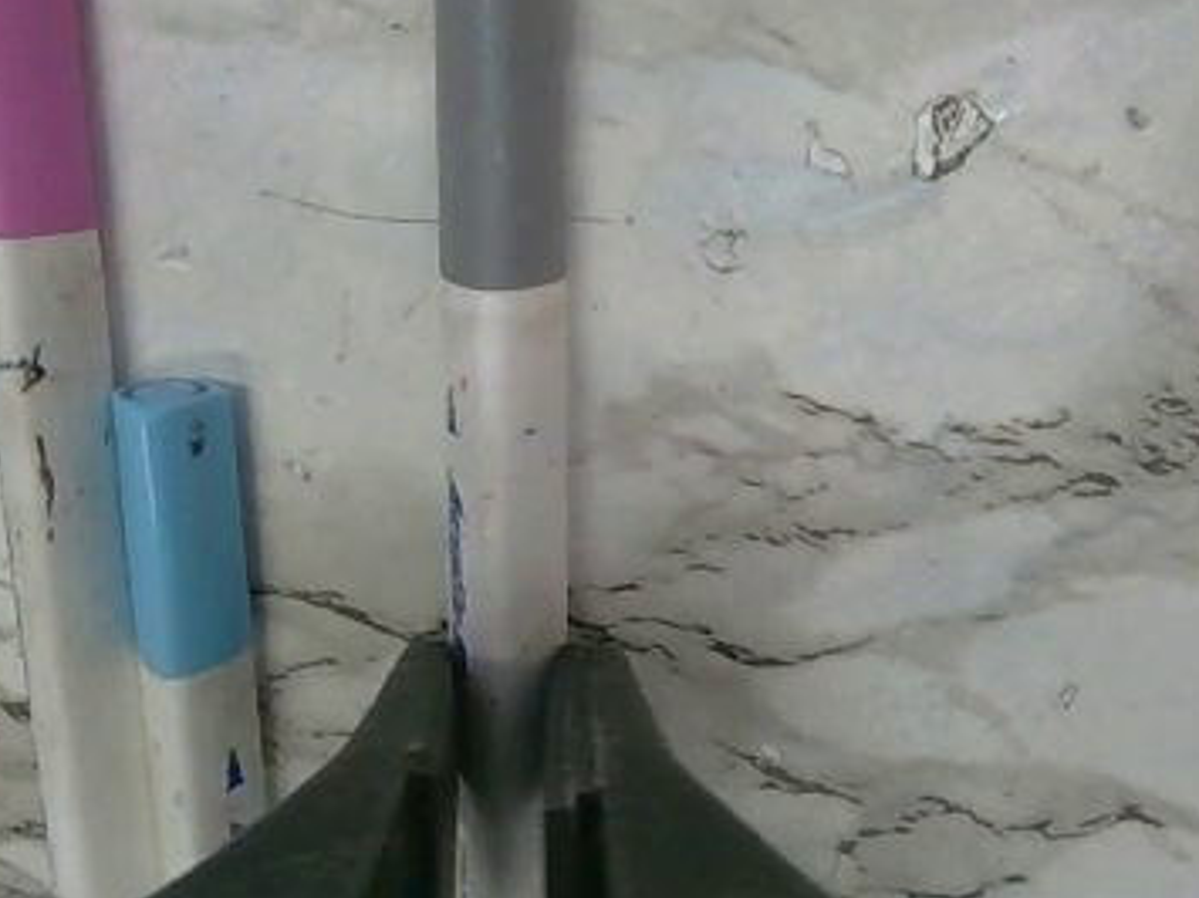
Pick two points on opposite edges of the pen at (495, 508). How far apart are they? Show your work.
Physical size ~ 1.2 cm
Endpoints: (450, 508), (565, 508)
Size in the image = 565 - 450 = 115 px
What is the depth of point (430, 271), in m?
0.138
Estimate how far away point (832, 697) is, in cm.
15.1
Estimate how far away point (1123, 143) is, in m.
0.131
